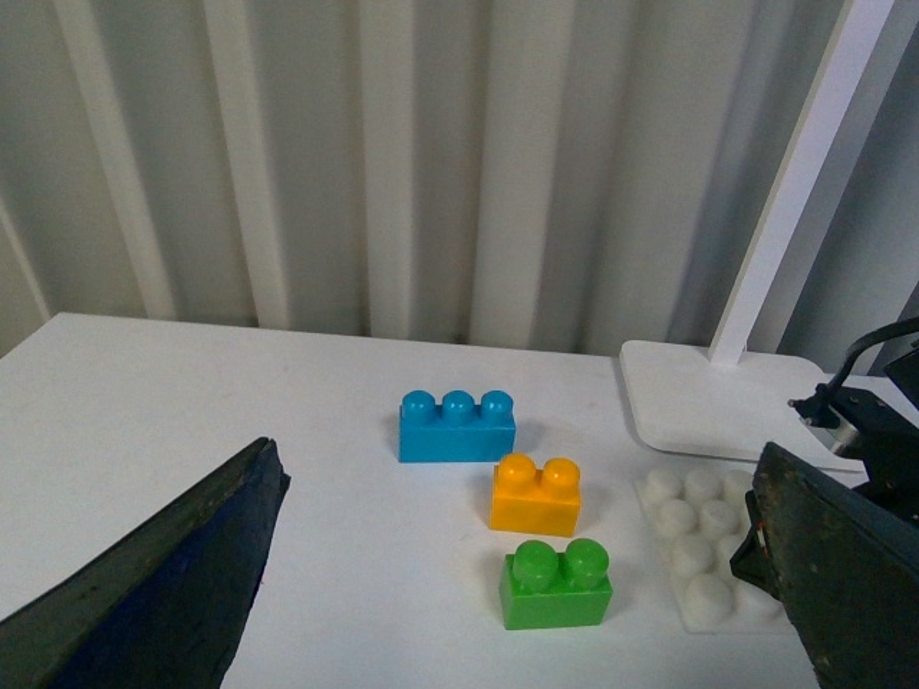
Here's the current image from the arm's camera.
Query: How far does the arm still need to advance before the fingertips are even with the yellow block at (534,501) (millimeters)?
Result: 229 mm.
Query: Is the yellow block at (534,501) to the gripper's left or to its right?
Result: Right.
